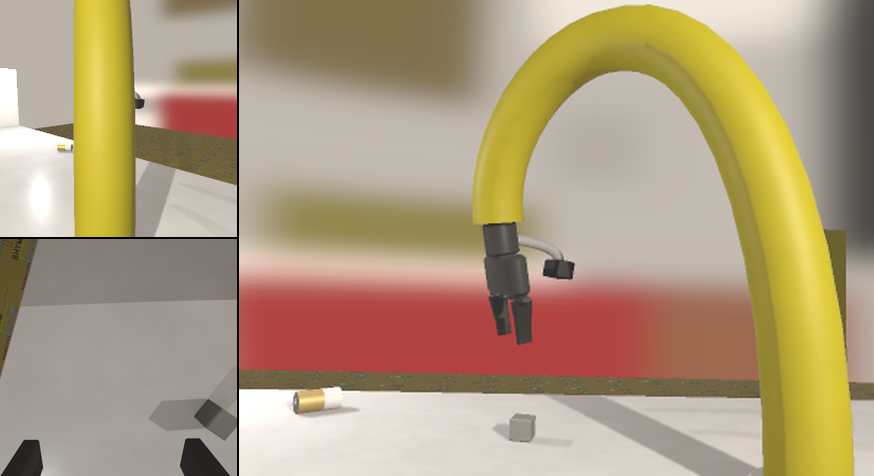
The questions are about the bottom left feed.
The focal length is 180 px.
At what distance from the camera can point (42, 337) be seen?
164 millimetres

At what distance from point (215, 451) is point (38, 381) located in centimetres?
19.9

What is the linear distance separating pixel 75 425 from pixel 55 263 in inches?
6.27

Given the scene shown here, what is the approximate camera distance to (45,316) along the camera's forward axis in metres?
0.16

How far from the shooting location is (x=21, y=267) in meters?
0.85

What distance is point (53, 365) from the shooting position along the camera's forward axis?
169 millimetres

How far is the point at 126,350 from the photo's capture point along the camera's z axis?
0.17 meters

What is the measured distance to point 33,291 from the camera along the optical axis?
15.8cm

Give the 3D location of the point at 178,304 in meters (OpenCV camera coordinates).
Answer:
(0.056, -0.050, 0.170)

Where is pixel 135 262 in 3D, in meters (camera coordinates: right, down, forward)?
(0.015, -0.086, 0.161)

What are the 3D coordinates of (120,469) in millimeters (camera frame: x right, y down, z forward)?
(1, 122, 191)

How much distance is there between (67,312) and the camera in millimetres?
163

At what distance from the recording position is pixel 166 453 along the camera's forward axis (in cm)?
19.2

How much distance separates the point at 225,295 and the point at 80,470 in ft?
0.75

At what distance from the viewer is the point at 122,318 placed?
0.17m
